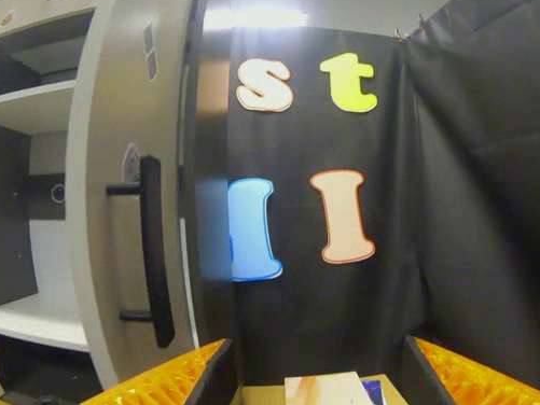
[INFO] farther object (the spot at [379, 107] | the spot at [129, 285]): The spot at [379, 107].
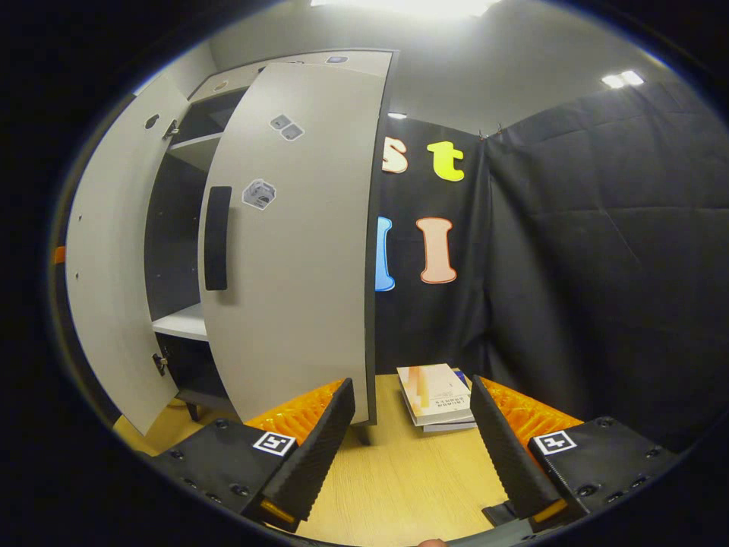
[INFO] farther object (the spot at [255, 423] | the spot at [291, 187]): The spot at [291, 187].
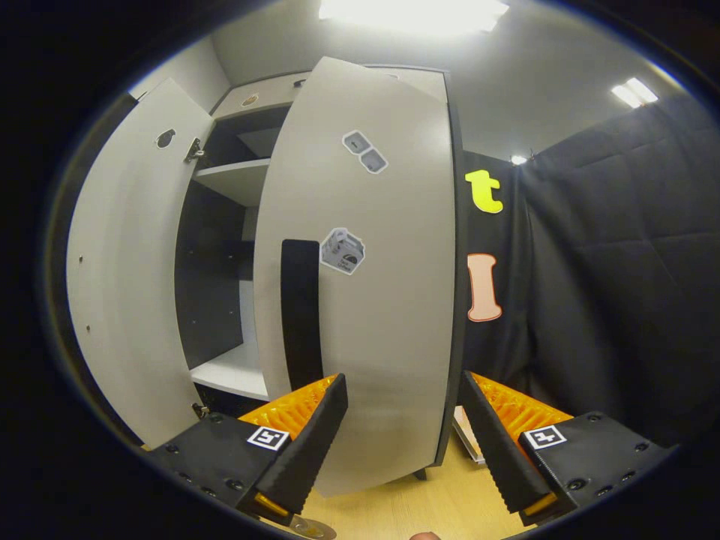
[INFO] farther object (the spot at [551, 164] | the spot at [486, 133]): The spot at [486, 133].
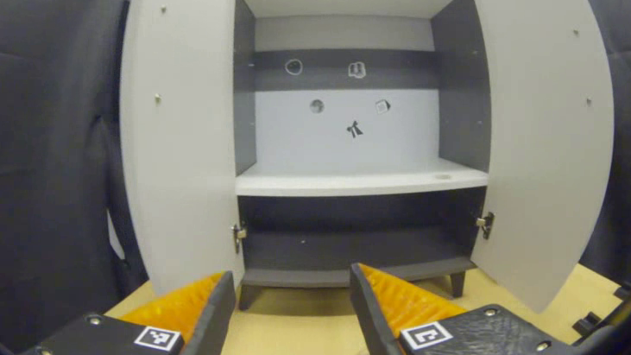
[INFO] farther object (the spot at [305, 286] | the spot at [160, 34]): The spot at [305, 286].
